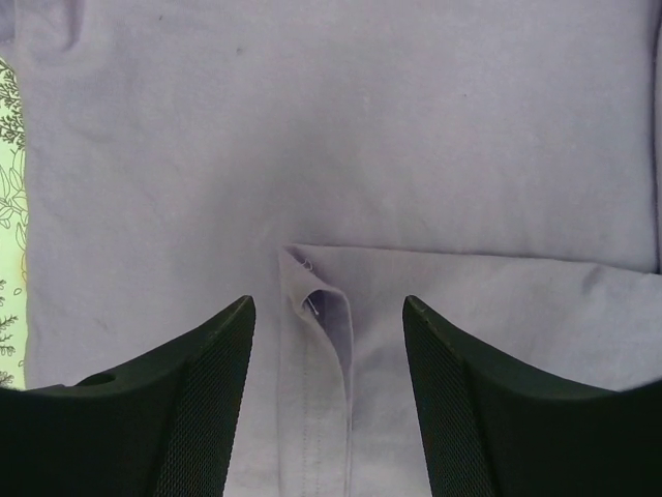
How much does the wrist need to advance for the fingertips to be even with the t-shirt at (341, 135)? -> Around 7.8 centimeters.
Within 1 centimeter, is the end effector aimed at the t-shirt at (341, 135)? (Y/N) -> N.
